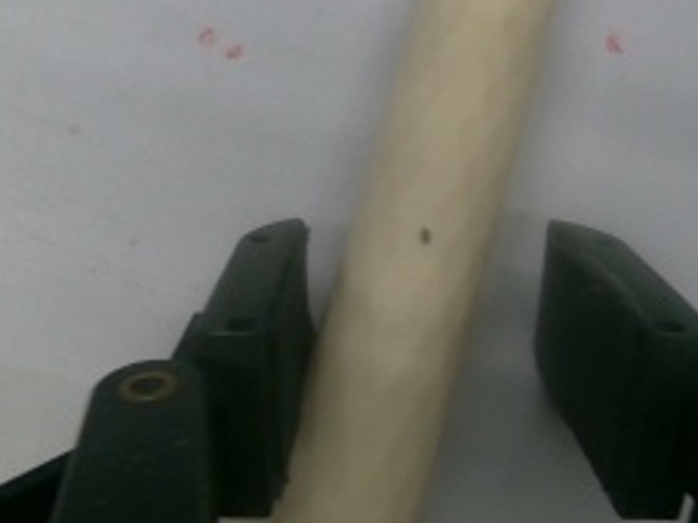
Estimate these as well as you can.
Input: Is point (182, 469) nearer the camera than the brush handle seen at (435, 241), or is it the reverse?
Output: point (182, 469)
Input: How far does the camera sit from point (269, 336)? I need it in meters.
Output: 0.07
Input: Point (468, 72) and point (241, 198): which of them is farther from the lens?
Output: point (241, 198)
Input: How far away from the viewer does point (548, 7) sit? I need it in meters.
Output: 0.10
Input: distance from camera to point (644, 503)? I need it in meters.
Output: 0.07
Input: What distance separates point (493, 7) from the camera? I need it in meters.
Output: 0.09
